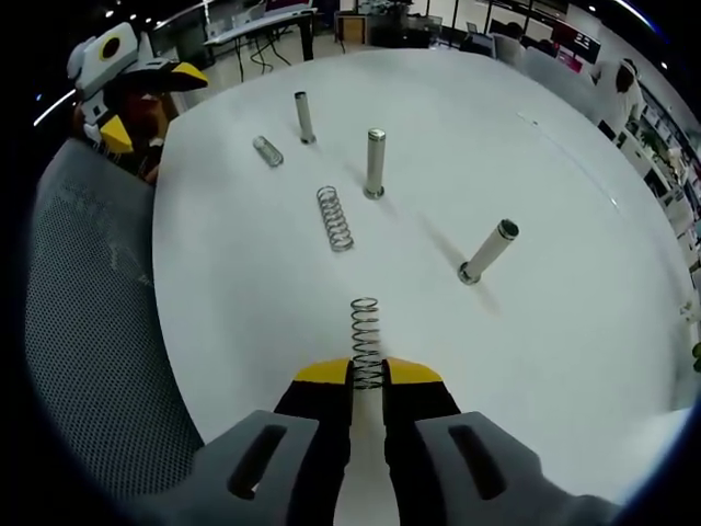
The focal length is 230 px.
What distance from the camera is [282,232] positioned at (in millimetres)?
169

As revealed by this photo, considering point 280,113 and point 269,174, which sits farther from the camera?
point 280,113

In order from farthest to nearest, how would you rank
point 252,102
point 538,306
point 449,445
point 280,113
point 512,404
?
point 252,102
point 280,113
point 538,306
point 512,404
point 449,445

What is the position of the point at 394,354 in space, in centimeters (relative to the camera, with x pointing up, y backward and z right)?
(-5.5, -12.7, 2.1)

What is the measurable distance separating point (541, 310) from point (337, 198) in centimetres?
18.6

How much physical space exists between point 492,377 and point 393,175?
0.582 feet

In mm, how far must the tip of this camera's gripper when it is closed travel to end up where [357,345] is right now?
13

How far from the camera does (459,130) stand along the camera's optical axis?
241 millimetres

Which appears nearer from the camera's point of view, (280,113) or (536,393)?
(536,393)

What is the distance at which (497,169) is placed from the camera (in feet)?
0.676

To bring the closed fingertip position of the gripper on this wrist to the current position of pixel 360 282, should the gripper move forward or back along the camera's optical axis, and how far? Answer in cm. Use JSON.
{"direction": "forward", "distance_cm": 2.4}

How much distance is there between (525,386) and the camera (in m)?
0.109

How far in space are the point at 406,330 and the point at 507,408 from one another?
0.297ft

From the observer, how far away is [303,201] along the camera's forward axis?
0.184 metres

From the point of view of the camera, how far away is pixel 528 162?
8.60 inches

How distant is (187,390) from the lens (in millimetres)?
111

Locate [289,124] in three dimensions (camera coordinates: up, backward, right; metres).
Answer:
(0.172, -0.250, -0.088)

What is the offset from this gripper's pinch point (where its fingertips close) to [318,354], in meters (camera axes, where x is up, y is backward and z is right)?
(0.006, -0.002, -0.028)

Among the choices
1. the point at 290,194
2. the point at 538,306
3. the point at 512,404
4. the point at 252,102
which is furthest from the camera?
the point at 252,102

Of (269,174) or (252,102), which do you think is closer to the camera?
(269,174)

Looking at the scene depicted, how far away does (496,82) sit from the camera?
397mm

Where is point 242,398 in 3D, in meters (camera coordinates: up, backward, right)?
(-0.087, -0.113, -0.073)

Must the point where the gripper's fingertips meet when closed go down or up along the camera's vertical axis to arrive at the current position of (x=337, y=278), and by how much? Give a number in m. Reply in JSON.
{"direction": "up", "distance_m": 0.049}

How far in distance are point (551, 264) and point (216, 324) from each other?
270 mm

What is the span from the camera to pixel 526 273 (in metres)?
0.149

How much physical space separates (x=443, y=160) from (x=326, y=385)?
0.218m

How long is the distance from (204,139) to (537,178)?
1.501 feet
